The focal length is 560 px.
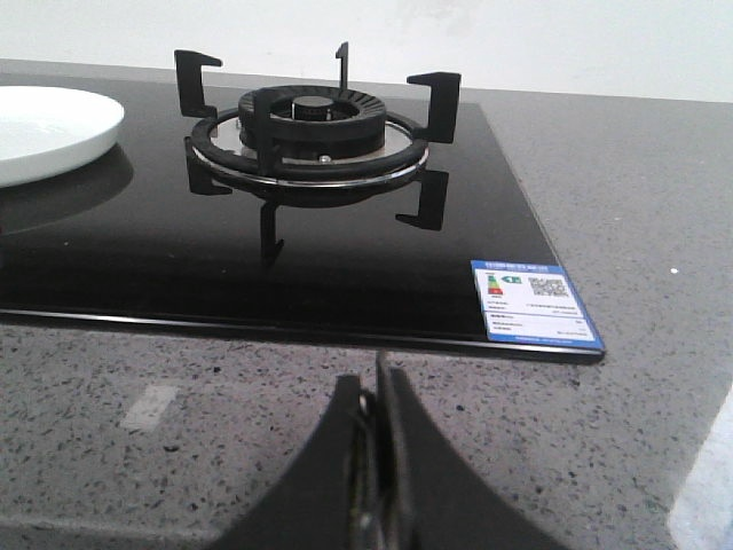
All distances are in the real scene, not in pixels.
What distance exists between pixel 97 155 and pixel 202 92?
10.6 cm

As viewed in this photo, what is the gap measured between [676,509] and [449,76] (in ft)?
0.978

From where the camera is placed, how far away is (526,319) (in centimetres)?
24.6

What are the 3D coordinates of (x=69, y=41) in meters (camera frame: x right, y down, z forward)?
(-0.345, -0.258, 0.668)

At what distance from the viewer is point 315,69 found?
2.216ft

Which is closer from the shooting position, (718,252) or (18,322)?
(18,322)

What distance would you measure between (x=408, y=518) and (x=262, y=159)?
317 mm

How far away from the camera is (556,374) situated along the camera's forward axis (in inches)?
8.83

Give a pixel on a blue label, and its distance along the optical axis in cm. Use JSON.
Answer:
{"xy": [531, 300], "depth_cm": 25.8}

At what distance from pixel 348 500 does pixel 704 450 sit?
175mm

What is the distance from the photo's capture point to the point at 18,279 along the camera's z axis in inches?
10.00

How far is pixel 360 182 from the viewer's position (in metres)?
0.366

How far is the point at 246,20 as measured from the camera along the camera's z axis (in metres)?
0.649

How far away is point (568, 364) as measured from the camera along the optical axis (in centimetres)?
23.0

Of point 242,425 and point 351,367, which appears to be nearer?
point 242,425

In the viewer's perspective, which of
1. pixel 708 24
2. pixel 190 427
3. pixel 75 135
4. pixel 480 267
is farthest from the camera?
pixel 708 24

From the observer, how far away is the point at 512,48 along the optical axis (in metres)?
0.656

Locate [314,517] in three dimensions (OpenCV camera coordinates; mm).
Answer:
(-6, 30, 67)
